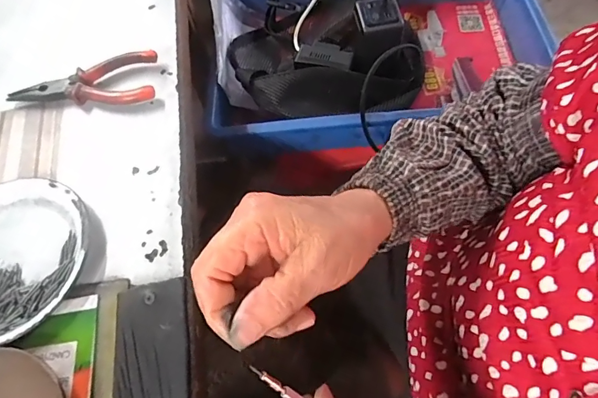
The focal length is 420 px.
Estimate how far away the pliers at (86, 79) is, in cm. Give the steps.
Edges: (12, 101), (149, 86)
Physical size across the view ≈ 13.5 cm
Size in the image = √((149 - 12)² + (101 - 86)²) = 138 px
Depth = focal length × physical size / size in the image = 420 × 13.5 / 138 = 41.1 cm
